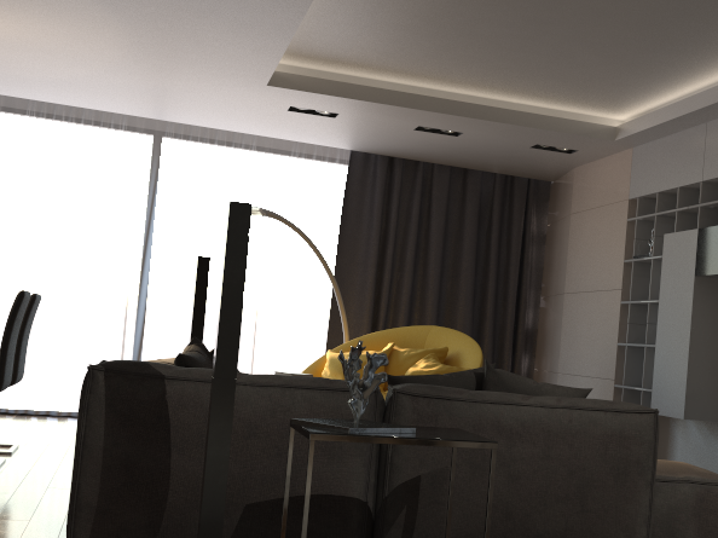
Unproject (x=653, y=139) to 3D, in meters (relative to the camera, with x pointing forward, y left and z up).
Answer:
(7.67, -2.16, 0.96)

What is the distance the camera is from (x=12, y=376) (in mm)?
6653

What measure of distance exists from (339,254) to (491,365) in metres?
5.39

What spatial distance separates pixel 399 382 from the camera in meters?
4.23

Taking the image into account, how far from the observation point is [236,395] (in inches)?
154

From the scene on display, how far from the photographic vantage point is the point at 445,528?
3868 mm

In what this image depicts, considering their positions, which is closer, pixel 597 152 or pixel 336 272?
pixel 597 152

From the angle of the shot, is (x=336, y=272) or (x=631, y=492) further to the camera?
(x=336, y=272)

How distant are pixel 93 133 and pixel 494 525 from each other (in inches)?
257

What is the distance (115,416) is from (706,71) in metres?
4.30

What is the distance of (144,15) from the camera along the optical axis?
6.05 meters

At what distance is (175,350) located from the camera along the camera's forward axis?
9549mm

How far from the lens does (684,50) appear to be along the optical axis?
6.05 m

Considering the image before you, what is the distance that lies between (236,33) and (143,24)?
518 millimetres

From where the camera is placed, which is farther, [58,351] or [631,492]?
[58,351]

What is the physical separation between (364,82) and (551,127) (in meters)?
1.40

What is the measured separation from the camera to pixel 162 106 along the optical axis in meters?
8.54

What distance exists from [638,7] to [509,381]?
2329 mm

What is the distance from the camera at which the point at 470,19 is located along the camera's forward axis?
6.01 meters

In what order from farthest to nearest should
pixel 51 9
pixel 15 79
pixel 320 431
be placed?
pixel 15 79, pixel 51 9, pixel 320 431

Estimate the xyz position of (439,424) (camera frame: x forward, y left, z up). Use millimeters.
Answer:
(3918, -296, -577)

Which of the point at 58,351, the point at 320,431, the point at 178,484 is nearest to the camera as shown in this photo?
the point at 320,431

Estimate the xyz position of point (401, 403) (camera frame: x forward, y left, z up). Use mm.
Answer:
(3931, -158, -495)
